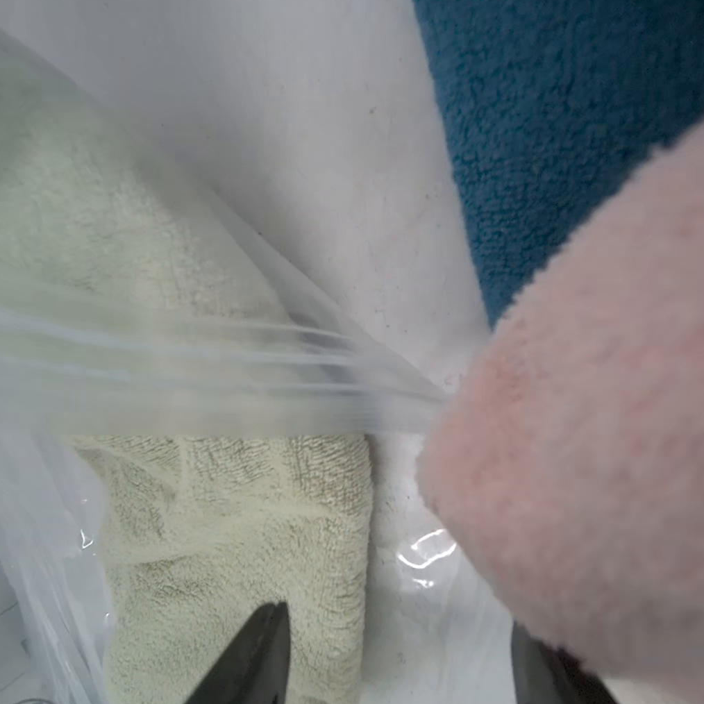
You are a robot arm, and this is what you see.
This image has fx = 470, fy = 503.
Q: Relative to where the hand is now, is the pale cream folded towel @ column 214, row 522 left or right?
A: left
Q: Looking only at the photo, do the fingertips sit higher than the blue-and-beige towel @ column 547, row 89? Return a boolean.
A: false
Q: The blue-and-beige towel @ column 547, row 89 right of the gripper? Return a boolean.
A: true
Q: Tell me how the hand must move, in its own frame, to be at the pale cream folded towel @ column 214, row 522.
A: left 3.1 inches, then down 2.1 inches, then forward 3.2 inches
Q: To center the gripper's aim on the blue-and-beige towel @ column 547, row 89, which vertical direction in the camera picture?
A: up
